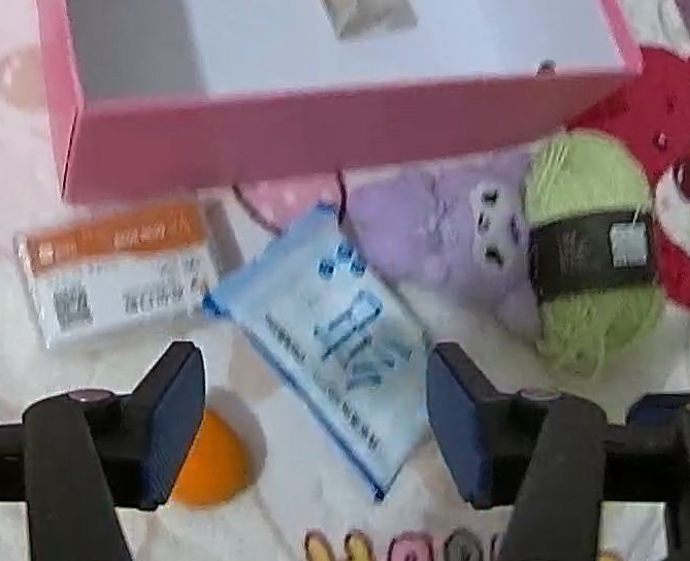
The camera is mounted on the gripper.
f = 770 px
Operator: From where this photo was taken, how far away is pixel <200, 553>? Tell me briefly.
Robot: The z-distance from the camera to pixel <200, 553> is 325 millimeters.
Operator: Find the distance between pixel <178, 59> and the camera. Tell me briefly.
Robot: The scene depth at pixel <178, 59> is 385 millimeters.
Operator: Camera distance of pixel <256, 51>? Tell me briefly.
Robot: Pixel <256, 51> appears at a camera distance of 404 millimeters.
